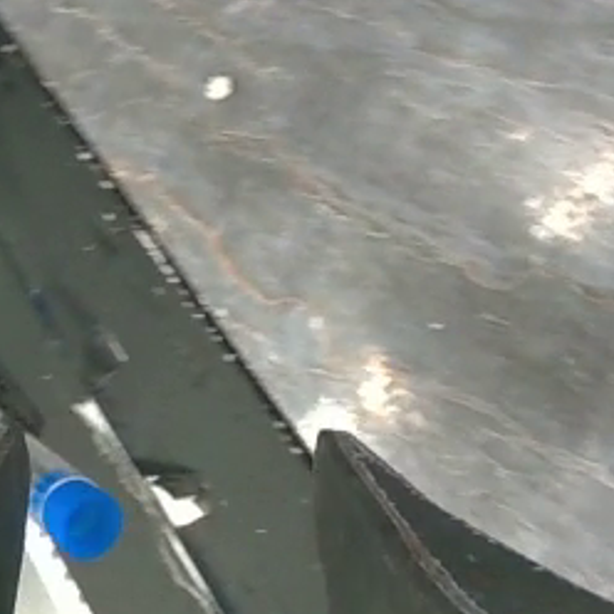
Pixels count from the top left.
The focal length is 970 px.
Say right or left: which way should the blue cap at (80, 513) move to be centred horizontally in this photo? right
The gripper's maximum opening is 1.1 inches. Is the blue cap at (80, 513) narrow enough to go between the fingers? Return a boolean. true
